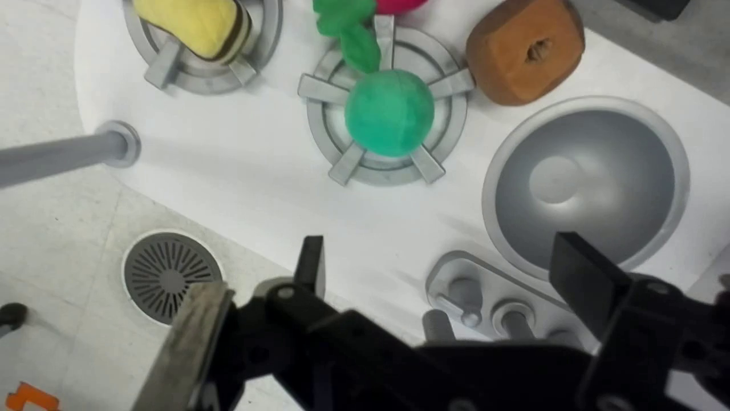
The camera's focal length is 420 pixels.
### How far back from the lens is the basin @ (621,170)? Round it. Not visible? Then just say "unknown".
37 centimetres

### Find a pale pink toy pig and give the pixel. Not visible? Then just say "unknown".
unknown

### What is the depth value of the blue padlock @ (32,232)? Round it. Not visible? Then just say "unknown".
unknown

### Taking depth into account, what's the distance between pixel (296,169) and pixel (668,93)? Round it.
32 centimetres

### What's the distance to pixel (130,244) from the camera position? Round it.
100 centimetres

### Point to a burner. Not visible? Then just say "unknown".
(388,176)

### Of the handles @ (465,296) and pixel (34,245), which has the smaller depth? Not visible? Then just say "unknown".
the handles @ (465,296)

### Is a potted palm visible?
no

